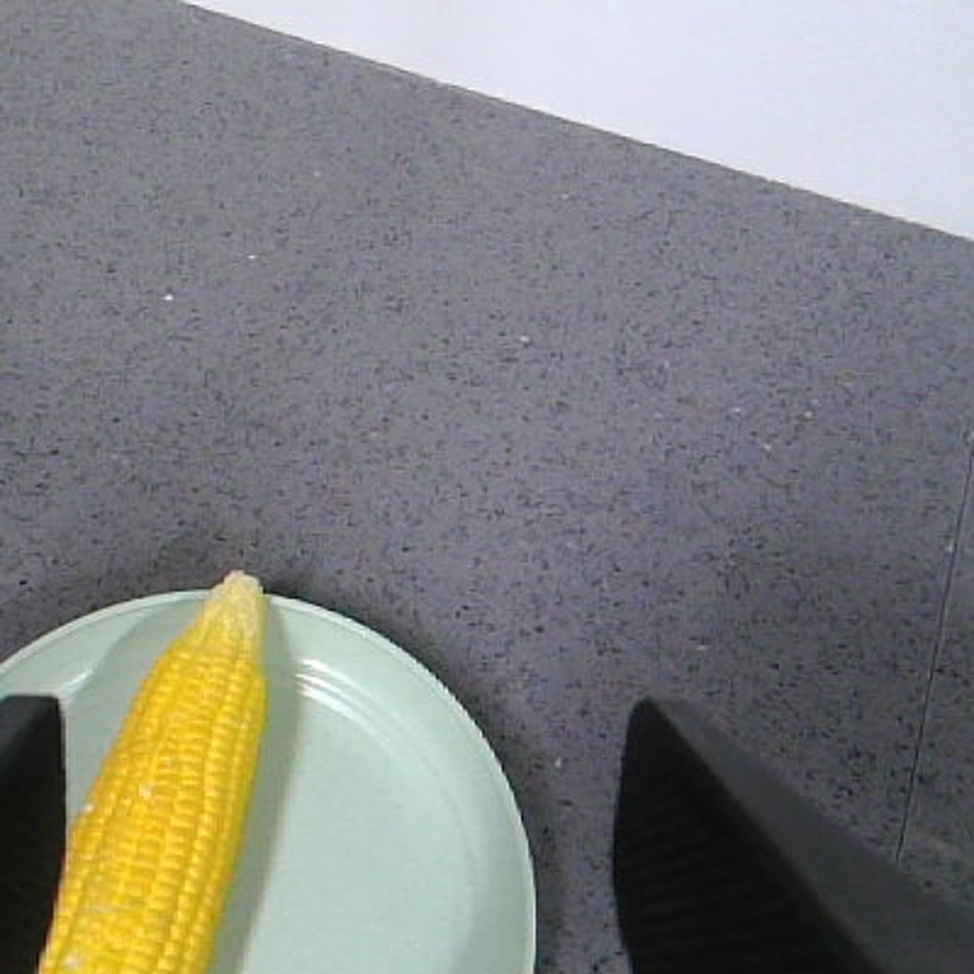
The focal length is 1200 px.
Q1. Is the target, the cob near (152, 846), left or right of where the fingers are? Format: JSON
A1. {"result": "left"}

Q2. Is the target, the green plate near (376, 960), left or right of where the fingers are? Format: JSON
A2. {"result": "right"}

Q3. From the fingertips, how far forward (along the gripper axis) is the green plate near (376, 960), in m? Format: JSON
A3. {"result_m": 0.168}

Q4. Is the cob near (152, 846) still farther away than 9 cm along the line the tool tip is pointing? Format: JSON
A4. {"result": true}

